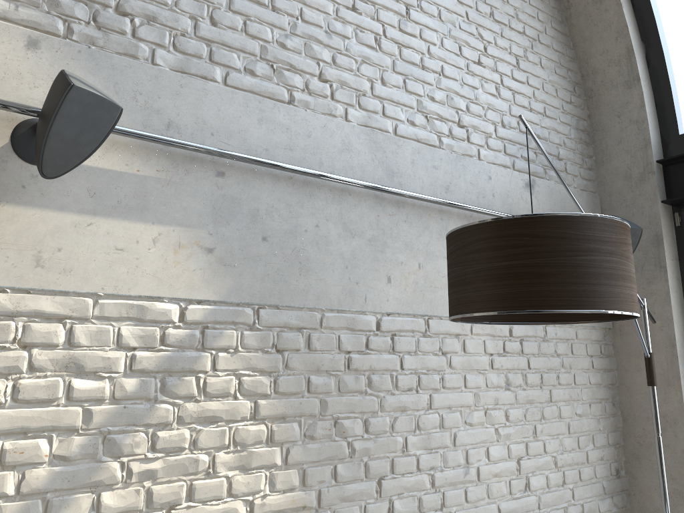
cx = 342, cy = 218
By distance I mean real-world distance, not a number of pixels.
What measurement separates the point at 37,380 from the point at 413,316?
4.71 feet

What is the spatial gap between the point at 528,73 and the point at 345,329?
195 cm

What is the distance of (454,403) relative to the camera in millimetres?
2526

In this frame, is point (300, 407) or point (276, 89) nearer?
point (300, 407)

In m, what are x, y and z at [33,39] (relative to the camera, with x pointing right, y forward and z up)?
(-0.93, 1.79, 0.54)

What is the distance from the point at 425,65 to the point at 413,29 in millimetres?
182

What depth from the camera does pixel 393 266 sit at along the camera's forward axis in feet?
8.10

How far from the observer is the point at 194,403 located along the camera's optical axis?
6.14ft

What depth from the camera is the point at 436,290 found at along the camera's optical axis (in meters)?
2.59

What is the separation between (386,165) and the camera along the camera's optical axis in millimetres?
2555

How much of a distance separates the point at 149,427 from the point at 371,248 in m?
1.08

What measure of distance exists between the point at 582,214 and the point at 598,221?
0.17 ft

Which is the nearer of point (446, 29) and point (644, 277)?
point (446, 29)

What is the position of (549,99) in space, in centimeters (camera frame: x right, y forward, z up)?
(120, 341, 68)

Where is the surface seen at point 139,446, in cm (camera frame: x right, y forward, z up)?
(-60, 175, -68)

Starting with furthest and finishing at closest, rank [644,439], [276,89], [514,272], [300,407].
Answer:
1. [644,439]
2. [276,89]
3. [300,407]
4. [514,272]

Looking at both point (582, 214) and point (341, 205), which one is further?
point (341, 205)

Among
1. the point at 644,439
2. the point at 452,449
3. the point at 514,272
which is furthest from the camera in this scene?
the point at 644,439

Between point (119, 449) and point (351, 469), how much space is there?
856mm

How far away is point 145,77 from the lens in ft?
6.49

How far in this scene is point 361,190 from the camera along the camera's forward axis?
2.44 meters

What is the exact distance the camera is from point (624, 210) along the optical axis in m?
3.40

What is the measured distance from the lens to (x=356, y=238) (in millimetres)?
2381
